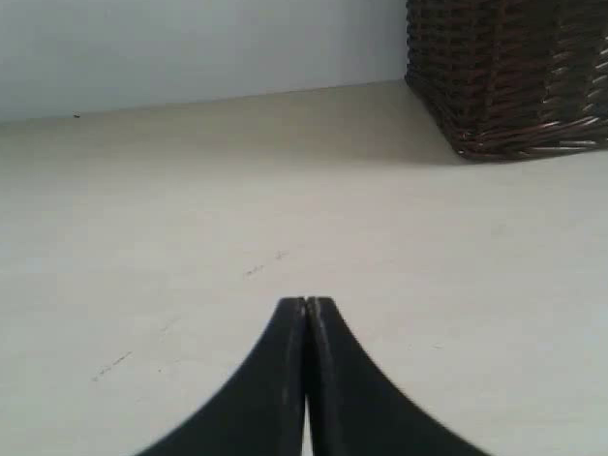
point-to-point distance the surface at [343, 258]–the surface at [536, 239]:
15.1 centimeters
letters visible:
no
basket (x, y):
[518, 73]
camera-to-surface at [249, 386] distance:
7.8 centimeters
